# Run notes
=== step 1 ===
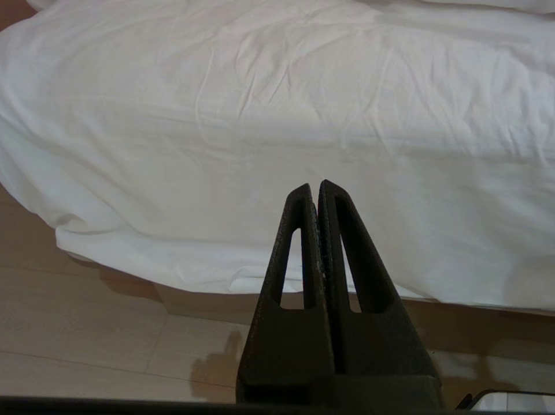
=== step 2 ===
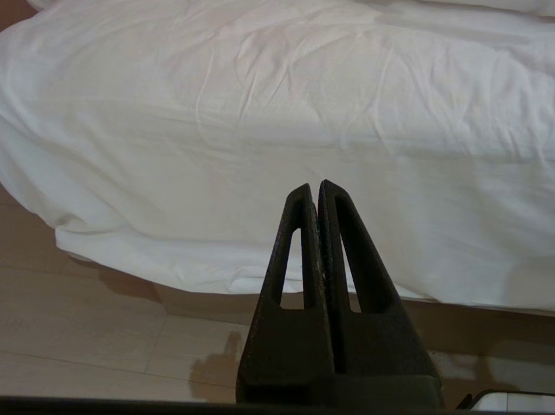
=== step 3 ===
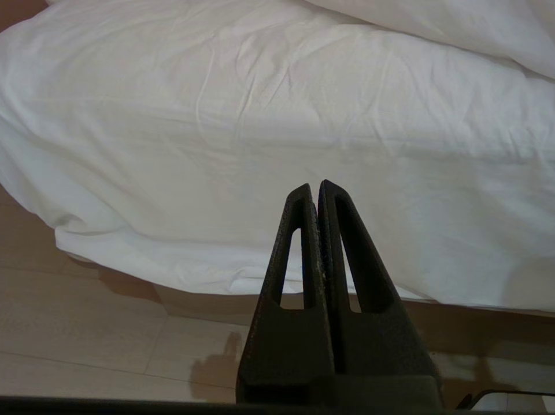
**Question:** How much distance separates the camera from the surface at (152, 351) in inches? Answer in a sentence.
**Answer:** The camera is 30.2in from the surface at (152, 351).

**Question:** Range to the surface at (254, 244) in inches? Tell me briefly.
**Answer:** Around 19.8in.

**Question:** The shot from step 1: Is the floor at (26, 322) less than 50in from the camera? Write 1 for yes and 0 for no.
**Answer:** 1

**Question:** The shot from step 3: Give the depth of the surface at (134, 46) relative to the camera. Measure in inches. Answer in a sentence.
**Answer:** The camera is 17.6in from the surface at (134, 46).

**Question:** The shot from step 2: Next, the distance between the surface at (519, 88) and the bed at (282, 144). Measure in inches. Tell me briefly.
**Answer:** Looks like 9.5in.

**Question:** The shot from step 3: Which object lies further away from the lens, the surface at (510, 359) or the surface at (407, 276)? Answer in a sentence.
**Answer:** That would be the surface at (510, 359).

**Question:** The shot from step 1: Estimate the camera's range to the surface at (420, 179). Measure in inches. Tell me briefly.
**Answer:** Maybe 15.3in.

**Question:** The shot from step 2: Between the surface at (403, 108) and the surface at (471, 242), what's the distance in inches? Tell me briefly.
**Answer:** roughly 7.0in

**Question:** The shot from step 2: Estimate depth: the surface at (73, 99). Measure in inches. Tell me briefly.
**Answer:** Depth: 17.0in.

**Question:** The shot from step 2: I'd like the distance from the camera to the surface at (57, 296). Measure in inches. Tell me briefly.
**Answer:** 34.0in from the camera.

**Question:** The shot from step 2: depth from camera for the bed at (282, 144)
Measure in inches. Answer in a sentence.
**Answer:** The depth is 15.5in.

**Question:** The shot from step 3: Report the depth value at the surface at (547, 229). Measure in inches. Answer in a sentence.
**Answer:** The depth is 15.5in.

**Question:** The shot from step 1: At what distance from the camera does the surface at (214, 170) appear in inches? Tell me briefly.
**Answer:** Around 17.1in.

